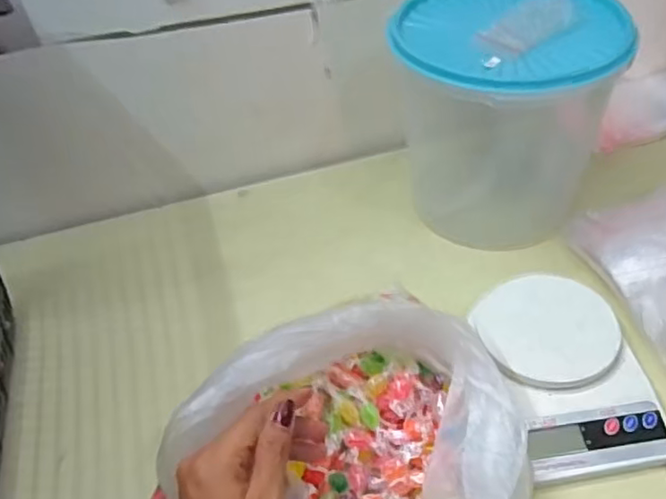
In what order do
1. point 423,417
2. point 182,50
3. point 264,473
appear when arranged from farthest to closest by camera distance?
point 182,50 > point 423,417 > point 264,473

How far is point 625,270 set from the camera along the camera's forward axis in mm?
530

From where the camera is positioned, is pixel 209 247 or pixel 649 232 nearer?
pixel 649 232

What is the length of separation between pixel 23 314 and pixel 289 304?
0.259m

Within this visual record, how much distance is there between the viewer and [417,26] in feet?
1.861

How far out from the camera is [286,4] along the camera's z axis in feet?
2.126

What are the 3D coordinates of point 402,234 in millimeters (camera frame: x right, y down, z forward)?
(74, -14, 652)

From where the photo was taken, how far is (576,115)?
580 millimetres

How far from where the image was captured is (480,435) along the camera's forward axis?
1.308 ft

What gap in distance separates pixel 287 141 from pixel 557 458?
1.540 ft

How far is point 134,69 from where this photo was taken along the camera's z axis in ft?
2.117

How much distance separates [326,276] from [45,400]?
27.8 cm

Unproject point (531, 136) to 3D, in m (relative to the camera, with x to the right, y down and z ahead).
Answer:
(0.196, -0.109, 0.604)

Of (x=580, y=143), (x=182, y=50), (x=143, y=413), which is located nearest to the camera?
(x=143, y=413)

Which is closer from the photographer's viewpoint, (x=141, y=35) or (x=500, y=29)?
(x=500, y=29)

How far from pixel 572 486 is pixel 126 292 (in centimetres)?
45.6

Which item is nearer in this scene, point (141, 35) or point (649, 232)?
point (649, 232)

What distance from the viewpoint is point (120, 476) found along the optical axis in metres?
0.476

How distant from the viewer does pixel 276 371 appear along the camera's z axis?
0.408 metres

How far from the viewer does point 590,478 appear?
1.364ft

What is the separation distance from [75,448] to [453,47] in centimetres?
45.6

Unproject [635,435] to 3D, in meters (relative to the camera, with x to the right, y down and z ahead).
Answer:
(0.226, 0.139, 0.430)

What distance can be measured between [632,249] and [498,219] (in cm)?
14.8
